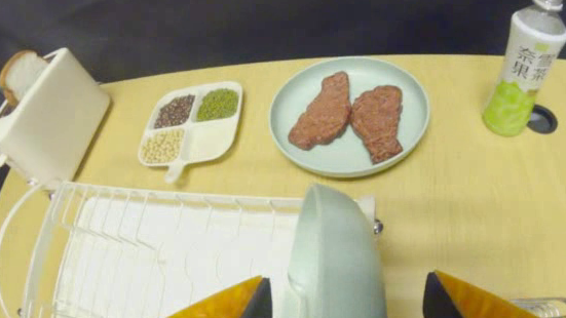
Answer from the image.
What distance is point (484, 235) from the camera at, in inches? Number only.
12.0
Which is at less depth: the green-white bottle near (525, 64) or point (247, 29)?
green-white bottle near (525, 64)
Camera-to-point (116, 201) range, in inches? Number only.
17.5
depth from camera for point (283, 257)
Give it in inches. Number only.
13.6
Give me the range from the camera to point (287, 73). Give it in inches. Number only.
21.3
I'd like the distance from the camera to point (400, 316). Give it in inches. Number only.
11.3
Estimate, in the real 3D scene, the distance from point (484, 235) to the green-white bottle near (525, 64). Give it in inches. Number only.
8.7
